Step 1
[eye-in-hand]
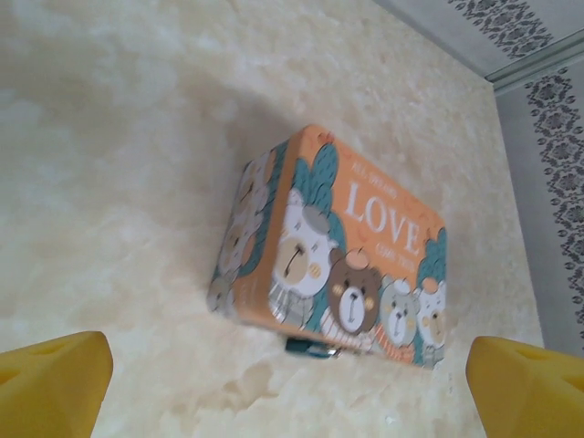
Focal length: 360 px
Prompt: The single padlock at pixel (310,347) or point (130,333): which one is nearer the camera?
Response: Point (130,333) is nearer the lens.

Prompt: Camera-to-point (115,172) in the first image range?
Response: Close to 22.0 centimetres.

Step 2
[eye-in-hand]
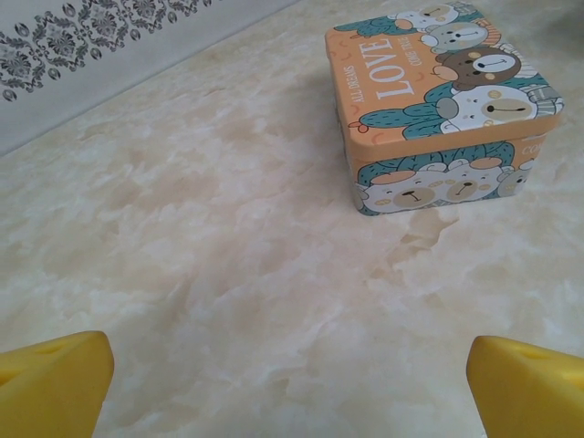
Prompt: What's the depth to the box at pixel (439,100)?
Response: Around 23.4 centimetres.

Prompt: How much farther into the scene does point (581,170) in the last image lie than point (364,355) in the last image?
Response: Just about 5.2 centimetres.

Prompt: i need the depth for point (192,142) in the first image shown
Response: The depth is 25.7 centimetres.

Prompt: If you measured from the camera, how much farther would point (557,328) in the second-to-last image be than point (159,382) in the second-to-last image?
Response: Approximately 42.8 centimetres.

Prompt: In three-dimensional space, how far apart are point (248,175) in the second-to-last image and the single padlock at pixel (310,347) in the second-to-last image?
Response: I'd say 13.2 centimetres.

